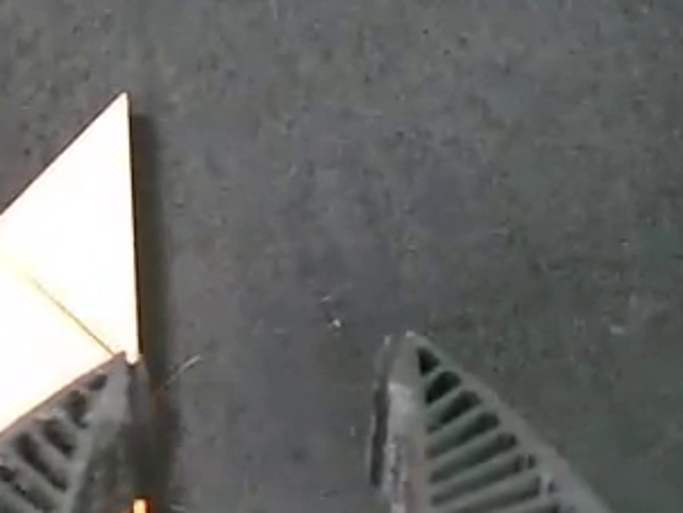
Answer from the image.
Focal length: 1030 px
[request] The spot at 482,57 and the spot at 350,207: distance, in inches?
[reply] 1.5 in
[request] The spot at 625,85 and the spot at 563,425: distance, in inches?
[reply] 2.5 in
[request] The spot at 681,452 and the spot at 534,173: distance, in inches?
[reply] 2.1 in
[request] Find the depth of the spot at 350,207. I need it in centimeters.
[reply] 18.2 cm
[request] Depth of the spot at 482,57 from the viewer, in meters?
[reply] 0.191 m
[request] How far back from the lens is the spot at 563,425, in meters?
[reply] 0.177 m
